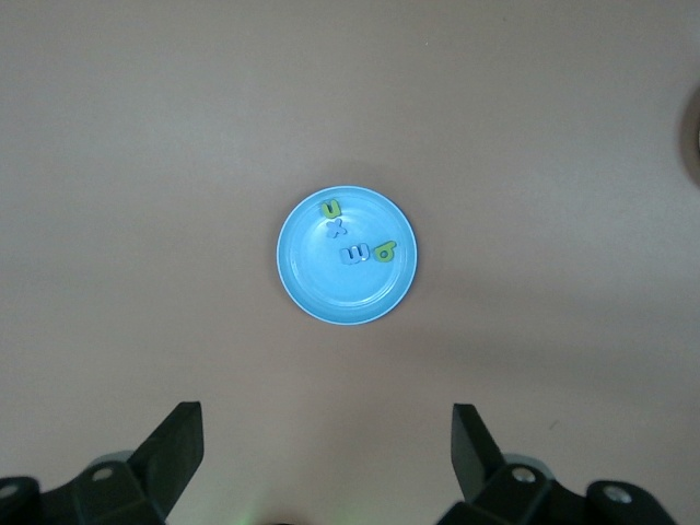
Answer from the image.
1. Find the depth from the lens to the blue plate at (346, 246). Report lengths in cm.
62.1 cm.
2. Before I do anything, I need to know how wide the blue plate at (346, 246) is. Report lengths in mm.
I'd say 199 mm.
